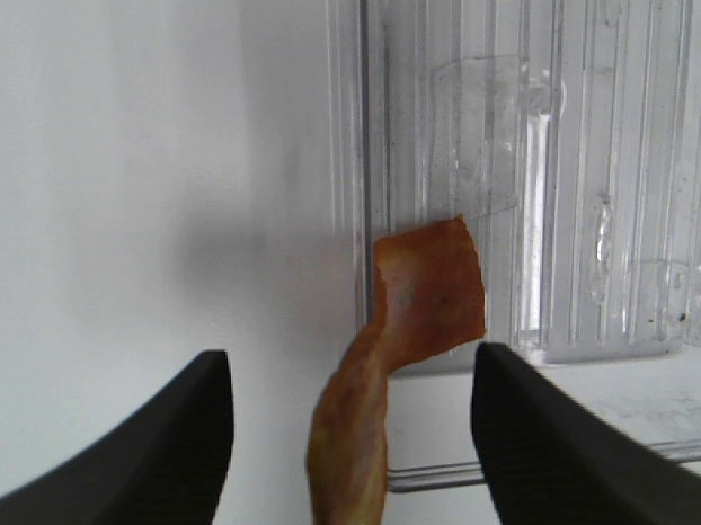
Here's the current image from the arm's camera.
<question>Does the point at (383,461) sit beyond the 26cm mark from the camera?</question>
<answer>No</answer>
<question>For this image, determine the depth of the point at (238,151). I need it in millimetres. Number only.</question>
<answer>169</answer>
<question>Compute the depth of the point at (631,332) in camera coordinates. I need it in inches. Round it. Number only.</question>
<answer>8</answer>
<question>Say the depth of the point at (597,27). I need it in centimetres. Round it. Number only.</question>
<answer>18</answer>
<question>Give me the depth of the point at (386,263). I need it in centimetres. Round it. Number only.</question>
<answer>18</answer>
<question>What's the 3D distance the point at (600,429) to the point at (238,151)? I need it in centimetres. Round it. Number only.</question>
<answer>12</answer>
